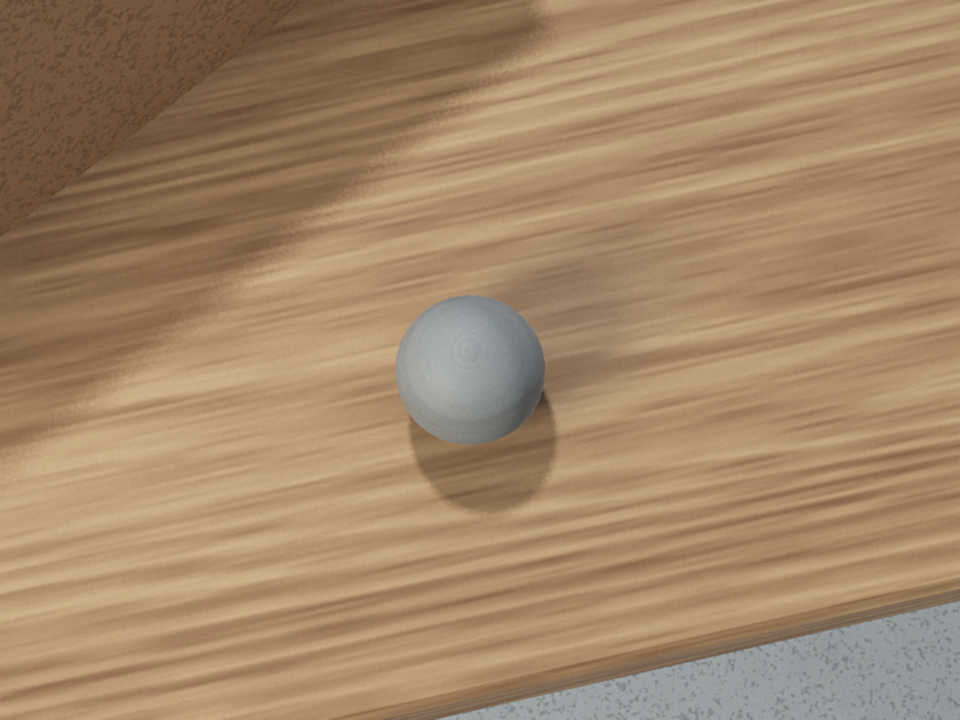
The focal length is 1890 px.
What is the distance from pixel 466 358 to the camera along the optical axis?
0.345 meters

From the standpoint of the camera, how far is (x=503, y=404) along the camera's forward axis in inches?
13.69

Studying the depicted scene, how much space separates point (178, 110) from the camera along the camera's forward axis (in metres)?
0.389

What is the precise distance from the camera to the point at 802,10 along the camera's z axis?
1.292 feet

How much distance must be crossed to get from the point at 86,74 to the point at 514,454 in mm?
109

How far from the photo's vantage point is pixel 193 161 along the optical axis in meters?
0.386

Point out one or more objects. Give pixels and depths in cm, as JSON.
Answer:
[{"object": "ball", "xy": [470, 370], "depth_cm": 34.5}]

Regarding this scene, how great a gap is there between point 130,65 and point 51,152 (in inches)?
0.93

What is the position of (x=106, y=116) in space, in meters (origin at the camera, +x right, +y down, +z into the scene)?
(-0.074, -0.048, 0.373)

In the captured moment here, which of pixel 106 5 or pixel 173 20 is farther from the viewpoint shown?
pixel 173 20

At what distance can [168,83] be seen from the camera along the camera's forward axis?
381 millimetres

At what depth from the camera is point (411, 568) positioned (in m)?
0.363

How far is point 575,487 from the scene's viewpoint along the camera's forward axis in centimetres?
36.7

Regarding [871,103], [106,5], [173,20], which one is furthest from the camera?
[871,103]

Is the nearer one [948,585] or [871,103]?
[948,585]

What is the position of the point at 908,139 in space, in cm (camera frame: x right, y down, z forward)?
(8.8, -4.5, 38.6)

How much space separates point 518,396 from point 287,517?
5.3 centimetres

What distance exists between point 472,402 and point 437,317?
0.018m
